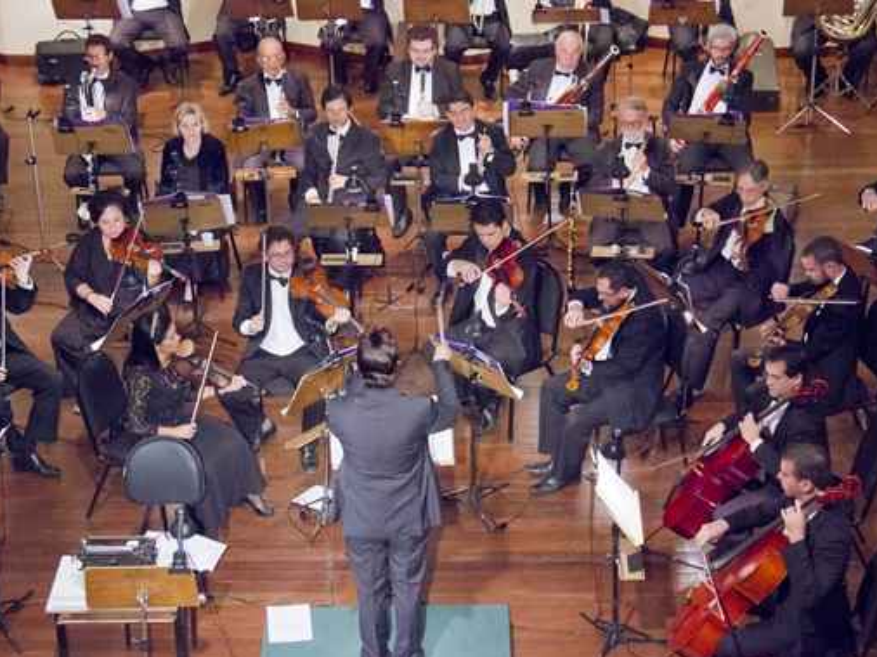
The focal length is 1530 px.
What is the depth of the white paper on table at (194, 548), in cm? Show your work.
Endpoints: (146, 535), (227, 548)
Real span ≈ 34.3 cm
Span in the image = √((227 - 146)² + (548 - 535)²) = 82 px
Distance from the camera = focal length · real span / span in the image = 1530 · 34.3 / 82 = 640.0 cm
